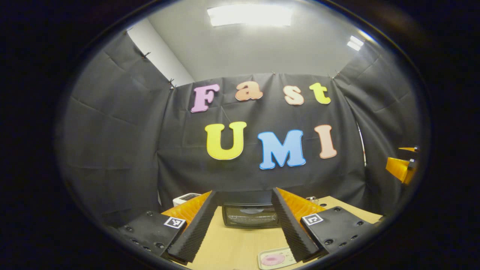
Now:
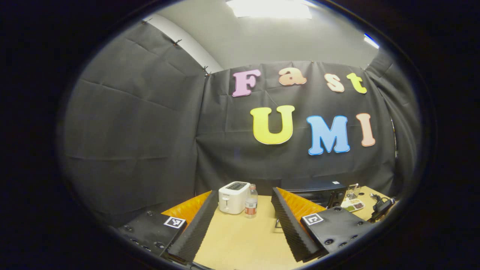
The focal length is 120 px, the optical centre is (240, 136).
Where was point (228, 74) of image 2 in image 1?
[190, 88]
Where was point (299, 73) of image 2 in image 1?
[256, 87]
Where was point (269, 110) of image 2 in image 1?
[222, 126]
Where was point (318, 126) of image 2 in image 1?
[270, 142]
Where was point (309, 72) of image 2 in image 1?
[268, 86]
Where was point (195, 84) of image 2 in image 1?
[159, 98]
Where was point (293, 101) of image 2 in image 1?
[247, 117]
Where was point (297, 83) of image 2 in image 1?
[253, 98]
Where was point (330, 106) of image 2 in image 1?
[286, 120]
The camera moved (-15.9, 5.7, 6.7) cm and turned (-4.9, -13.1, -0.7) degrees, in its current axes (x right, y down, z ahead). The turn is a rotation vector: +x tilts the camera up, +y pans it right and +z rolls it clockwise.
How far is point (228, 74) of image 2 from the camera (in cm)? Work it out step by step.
In image 1: (190, 88)
Lens distortion: too large to triangulate
Depth by eye ≈ 123.8 cm
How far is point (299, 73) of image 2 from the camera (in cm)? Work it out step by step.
In image 1: (256, 87)
Lens distortion: too large to triangulate
Depth by eye ≈ 92.6 cm
